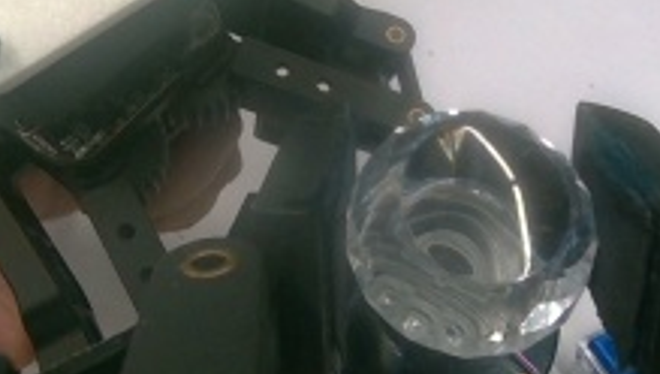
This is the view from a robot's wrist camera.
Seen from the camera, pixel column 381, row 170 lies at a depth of 9 centimeters.
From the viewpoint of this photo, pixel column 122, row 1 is 9 centimeters away.
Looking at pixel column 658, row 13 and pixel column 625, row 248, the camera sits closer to pixel column 625, row 248.
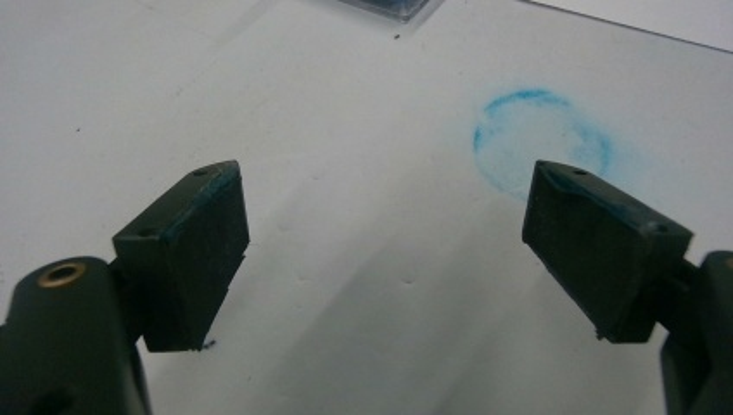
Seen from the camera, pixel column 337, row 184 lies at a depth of 14 centimeters.
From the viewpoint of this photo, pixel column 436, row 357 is 11 centimeters away.
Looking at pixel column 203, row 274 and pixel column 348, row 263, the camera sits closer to pixel column 203, row 274.
